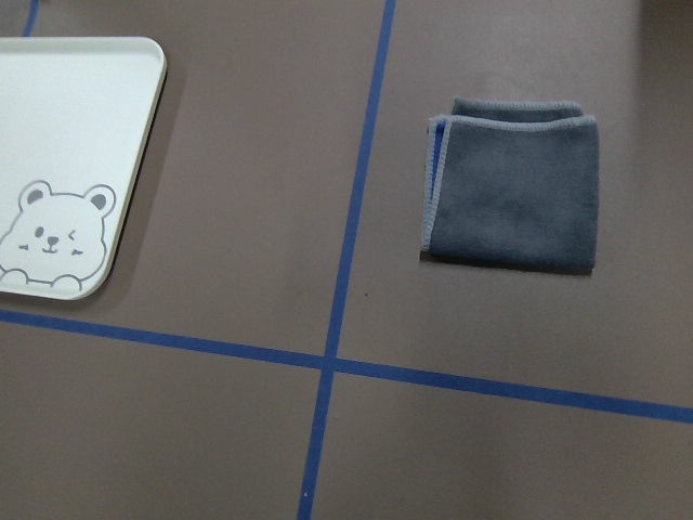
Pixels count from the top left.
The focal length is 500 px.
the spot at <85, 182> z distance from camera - 472 millimetres.
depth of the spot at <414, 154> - 421 millimetres.
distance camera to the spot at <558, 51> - 425 millimetres.
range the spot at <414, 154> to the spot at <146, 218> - 244 millimetres.
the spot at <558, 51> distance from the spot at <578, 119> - 87 millimetres.
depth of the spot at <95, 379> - 413 millimetres.
